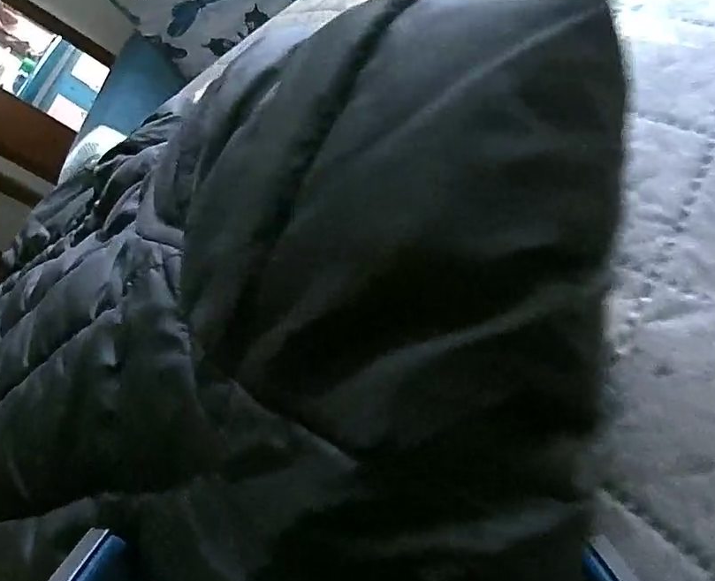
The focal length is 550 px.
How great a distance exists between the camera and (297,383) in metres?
0.09

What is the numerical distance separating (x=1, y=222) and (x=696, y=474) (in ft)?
10.07

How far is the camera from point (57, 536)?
10.9 centimetres

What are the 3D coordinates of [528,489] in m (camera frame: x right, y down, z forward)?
(0.026, 0.029, 0.075)

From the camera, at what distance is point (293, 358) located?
0.09m

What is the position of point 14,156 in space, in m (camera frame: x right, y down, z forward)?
(-1.626, -0.712, 2.196)

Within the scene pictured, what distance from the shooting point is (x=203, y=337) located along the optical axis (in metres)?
0.10

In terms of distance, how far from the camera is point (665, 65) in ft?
0.45

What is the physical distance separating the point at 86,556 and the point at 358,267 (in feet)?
0.25

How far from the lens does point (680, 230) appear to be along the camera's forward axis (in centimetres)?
11.5

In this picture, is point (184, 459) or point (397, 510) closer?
point (397, 510)

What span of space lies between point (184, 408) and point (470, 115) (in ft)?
0.24

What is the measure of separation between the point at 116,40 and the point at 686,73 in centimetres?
203.3

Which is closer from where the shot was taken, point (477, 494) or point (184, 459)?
point (477, 494)

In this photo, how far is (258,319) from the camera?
9.1 cm

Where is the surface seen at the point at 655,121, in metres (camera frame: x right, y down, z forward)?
(0.084, -0.051, 0.133)

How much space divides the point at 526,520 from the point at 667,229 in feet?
0.28

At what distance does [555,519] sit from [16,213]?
3.00 m

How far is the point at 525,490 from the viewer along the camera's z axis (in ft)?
0.25

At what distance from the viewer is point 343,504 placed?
0.08m
